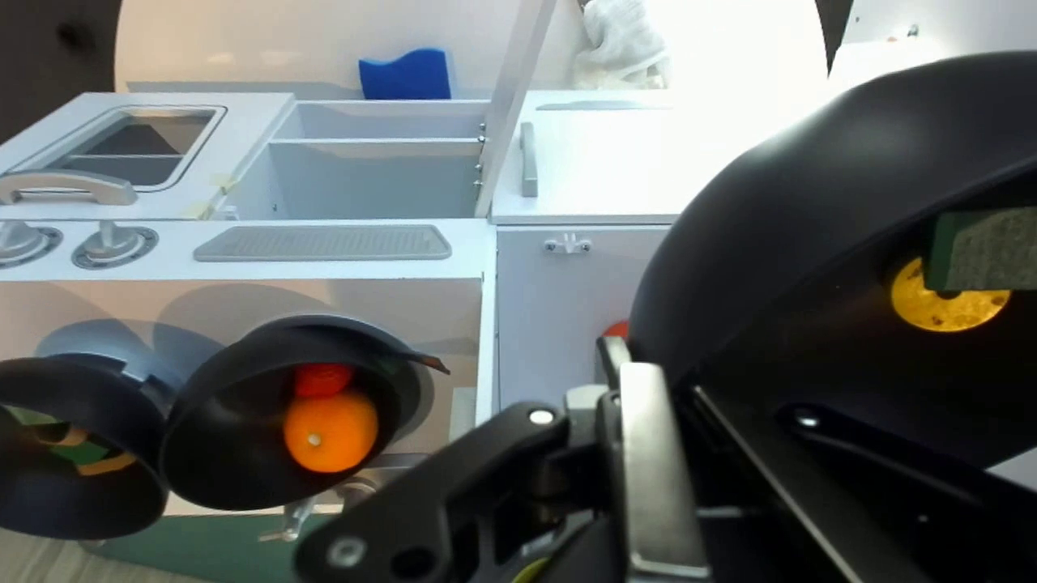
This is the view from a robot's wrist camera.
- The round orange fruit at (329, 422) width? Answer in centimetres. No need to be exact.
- 7 centimeters
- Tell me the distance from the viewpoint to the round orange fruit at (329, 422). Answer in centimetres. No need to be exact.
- 46 centimeters
